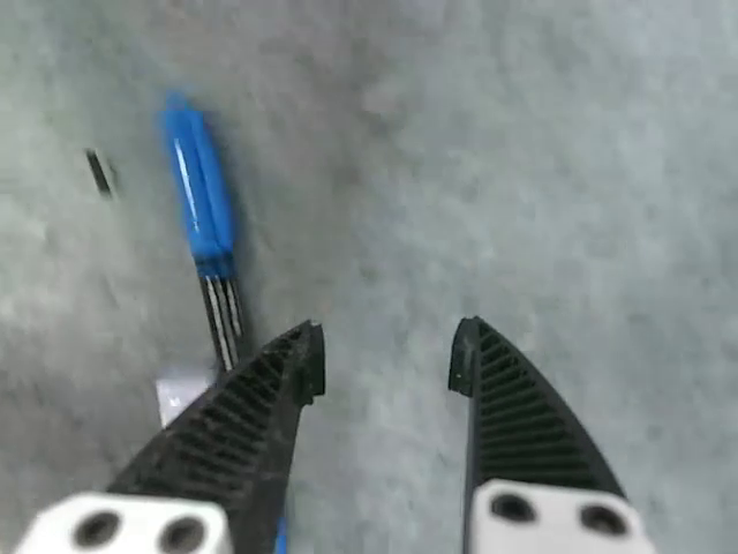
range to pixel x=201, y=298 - 6 inches
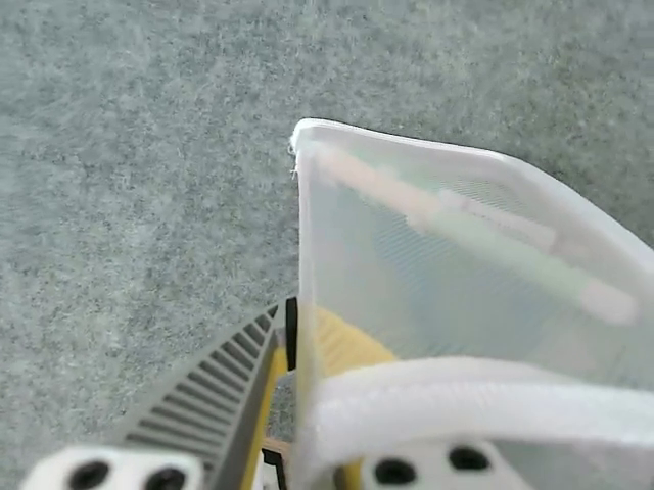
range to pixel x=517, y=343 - 10 inches
